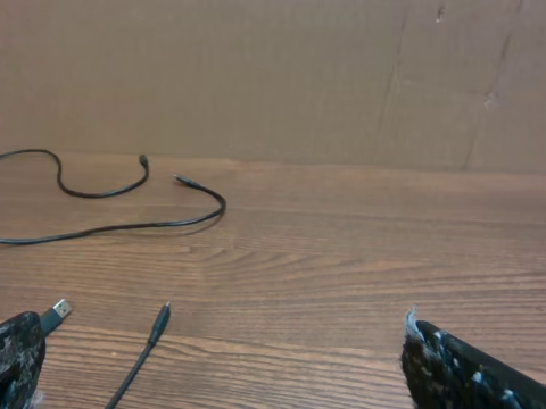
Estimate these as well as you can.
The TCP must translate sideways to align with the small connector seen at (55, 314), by 147 millimeters to the left.
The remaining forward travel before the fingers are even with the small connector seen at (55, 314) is 166 millimeters.
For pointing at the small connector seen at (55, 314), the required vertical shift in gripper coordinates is down.
